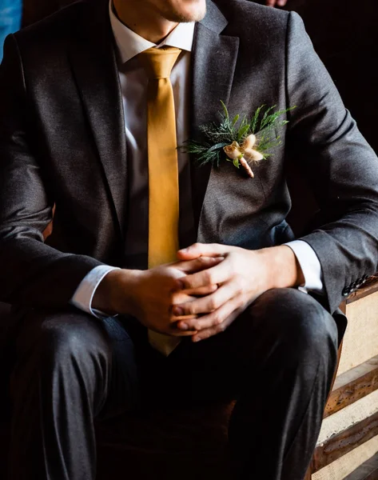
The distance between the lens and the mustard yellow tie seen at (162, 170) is 1.7 metres.
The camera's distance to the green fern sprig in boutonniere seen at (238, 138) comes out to 1.7 metres.
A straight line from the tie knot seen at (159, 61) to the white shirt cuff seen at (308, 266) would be 0.4 metres long.
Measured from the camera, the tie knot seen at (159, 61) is 1.7 metres away.
